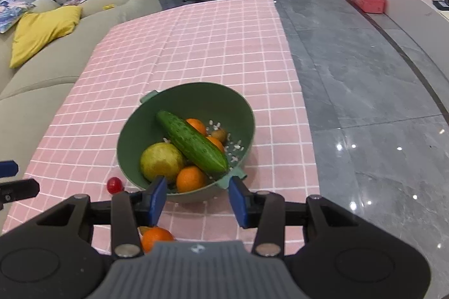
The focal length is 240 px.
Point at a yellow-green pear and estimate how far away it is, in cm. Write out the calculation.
Position in the image: (162, 160)
Endpoints: (140, 160), (184, 164)
Size in pixels = √((184 - 140)² + (164 - 160)²) = 44 px
True size ≈ 6.4 cm
Depth = focal length · true size / size in pixels = 240 · 6.4 / 44 = 34.9 cm
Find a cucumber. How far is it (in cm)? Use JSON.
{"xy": [192, 144], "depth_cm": 31.3}
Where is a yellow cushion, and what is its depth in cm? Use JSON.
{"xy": [42, 32], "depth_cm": 103.2}
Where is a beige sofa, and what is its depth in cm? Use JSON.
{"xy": [4, 88], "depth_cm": 93.4}
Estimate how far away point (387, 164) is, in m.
0.65
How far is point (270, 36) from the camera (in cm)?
58.0
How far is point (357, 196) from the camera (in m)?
0.62
